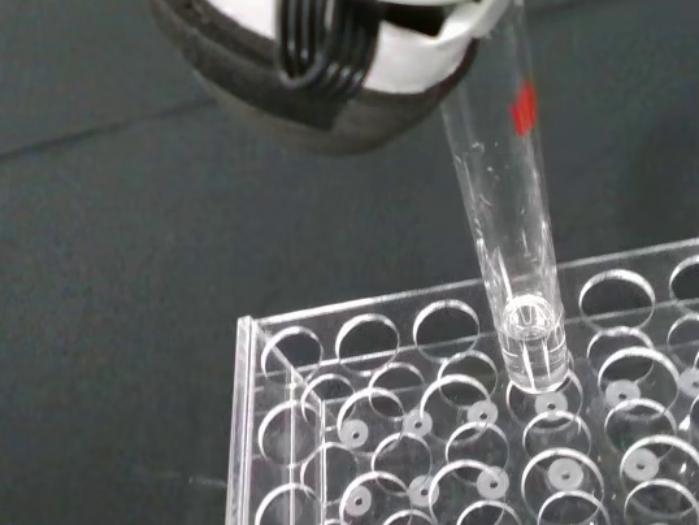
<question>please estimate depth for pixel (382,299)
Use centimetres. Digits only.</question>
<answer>24.2</answer>
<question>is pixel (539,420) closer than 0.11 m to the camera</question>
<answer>No</answer>
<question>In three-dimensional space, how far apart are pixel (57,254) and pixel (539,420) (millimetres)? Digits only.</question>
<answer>251</answer>
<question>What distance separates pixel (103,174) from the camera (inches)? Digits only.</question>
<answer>16.5</answer>
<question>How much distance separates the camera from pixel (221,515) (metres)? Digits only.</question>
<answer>0.297</answer>
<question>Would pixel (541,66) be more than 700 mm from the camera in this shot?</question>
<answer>No</answer>
